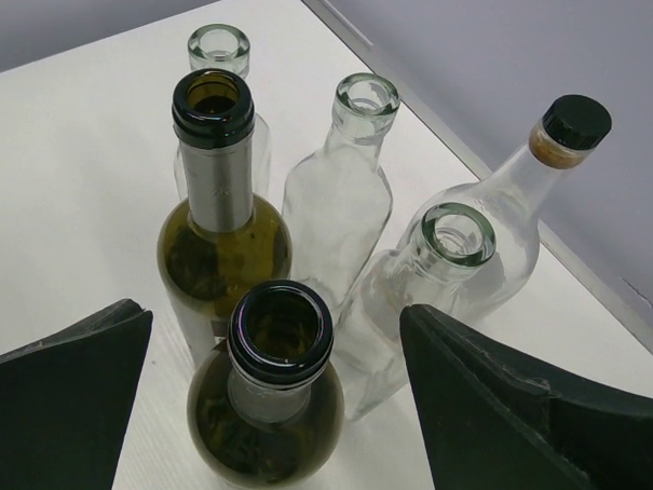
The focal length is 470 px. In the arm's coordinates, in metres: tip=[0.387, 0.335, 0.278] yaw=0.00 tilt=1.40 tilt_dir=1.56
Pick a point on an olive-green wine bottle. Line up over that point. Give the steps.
Olive-green wine bottle: at (222, 242)
Going straight down, the gripper lands at: (273, 314)
Offset right in the picture ~ -0.021 m
Offset up in the picture ~ 0.056 m
Picture right, in the arm's axes = (cos(yaw), sin(yaw)) = (cos(0.00), sin(0.00)) = (1.000, 0.000)
Picture up, in the arm's axes = (-sin(yaw), cos(yaw)) = (0.000, 1.000)
Move = offset right * picture right + offset up * picture up = -0.021 * (1.000, 0.000) + 0.056 * (0.000, 1.000) = (-0.021, 0.056) m
New position = tip + move = (0.387, 0.335) + (-0.021, 0.056) = (0.366, 0.391) m
Length of the move = sqrt((-0.021)**2 + 0.056**2) = 0.060 m
Lined up before moving (within 0.02 m)? 0.060 >= 0.02, so no
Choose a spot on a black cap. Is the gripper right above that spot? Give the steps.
Black cap: at (575, 119)
Going straight down, the gripper lands at: (273, 314)
Offset right in the picture ~ 0.142 m
Offset up in the picture ~ 0.107 m
Picture right, in the arm's axes = (cos(yaw), sin(yaw)) = (cos(0.00), sin(0.00)) = (1.000, 0.000)
Picture up, in the arm's axes = (-sin(yaw), cos(yaw)) = (0.000, 1.000)
Move = offset right * picture right + offset up * picture up = 0.142 * (1.000, 0.000) + 0.107 * (0.000, 1.000) = (0.142, 0.107) m
New position = tip + move = (0.387, 0.335) + (0.142, 0.107) = (0.529, 0.442) m
Length of the move = sqrt(0.142**2 + 0.107**2) = 0.178 m
Lined up (within 0.02 m)? 0.178 >= 0.02, so no
